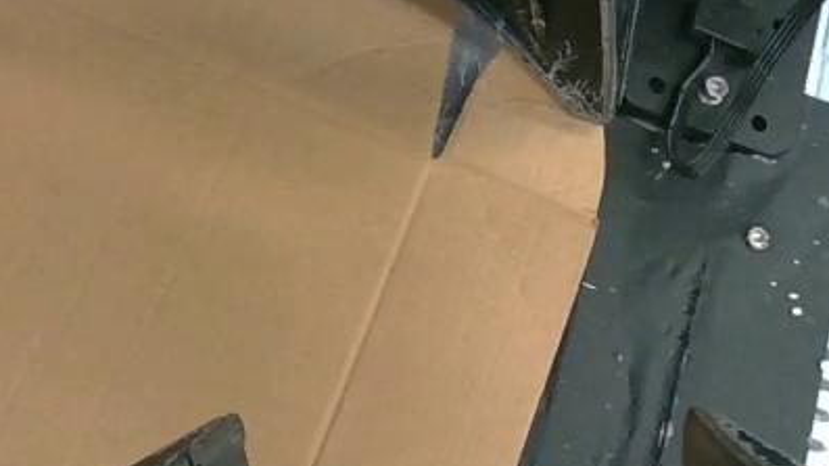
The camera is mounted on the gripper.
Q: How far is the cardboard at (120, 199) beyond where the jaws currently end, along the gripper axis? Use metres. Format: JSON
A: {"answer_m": 0.115}
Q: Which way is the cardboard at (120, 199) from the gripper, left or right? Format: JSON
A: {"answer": "left"}
